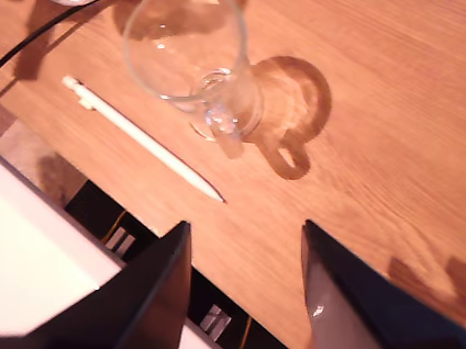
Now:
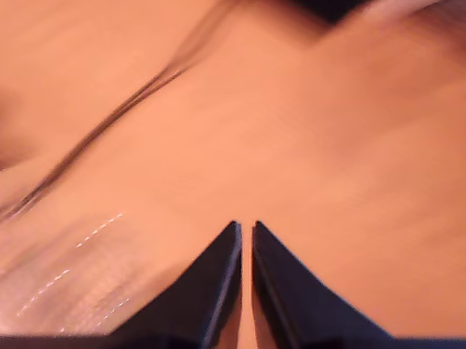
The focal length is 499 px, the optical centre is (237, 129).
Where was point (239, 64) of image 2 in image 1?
out of view
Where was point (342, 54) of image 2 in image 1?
out of view
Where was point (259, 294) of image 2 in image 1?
on the gripper
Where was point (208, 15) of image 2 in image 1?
out of view
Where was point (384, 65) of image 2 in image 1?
out of view
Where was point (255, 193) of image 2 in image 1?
out of view
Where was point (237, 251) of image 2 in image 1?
on the gripper
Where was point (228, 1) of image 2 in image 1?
out of view
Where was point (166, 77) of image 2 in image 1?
out of view
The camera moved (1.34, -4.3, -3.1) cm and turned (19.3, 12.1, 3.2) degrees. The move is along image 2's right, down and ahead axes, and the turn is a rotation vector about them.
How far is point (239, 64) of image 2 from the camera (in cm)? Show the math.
In image 1: out of view, so can't triangulate
Depth ~ 49.3 cm
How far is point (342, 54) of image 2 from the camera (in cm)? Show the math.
In image 1: out of view, so can't triangulate
Depth ~ 50.2 cm
